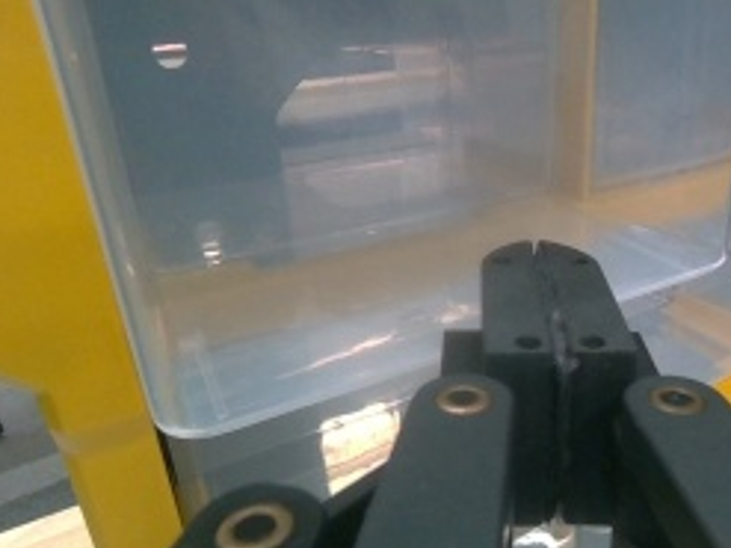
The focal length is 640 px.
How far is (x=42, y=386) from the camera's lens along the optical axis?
0.13 meters

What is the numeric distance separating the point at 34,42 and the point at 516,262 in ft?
0.30

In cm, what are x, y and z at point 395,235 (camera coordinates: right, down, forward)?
(0.8, -0.9, 15.7)

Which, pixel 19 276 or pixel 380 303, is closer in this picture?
pixel 19 276

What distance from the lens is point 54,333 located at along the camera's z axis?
126 mm

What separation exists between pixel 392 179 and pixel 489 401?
0.09m

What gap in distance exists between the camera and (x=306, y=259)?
5.63 inches

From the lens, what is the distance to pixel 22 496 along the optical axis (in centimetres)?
147.7

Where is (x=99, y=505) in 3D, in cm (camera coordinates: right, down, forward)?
(-5.4, 4.8, 14.4)

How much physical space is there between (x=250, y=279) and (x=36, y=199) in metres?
0.04

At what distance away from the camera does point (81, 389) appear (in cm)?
13.2

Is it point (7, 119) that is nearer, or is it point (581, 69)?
point (7, 119)

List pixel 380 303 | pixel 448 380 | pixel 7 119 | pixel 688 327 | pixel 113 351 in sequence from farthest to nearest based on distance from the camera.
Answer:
1. pixel 688 327
2. pixel 380 303
3. pixel 113 351
4. pixel 7 119
5. pixel 448 380

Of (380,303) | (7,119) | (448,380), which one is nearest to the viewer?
(448,380)

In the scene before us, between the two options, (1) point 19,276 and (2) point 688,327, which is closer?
(1) point 19,276

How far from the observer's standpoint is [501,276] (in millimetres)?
115

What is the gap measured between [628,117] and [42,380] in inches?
6.02

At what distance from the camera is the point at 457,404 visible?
0.08 meters

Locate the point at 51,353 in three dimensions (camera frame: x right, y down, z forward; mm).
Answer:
(-56, 14, 127)

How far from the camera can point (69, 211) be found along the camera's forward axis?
0.12 m

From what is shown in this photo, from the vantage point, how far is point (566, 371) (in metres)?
0.08

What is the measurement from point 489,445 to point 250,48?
0.08 metres

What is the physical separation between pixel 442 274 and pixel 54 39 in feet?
0.33
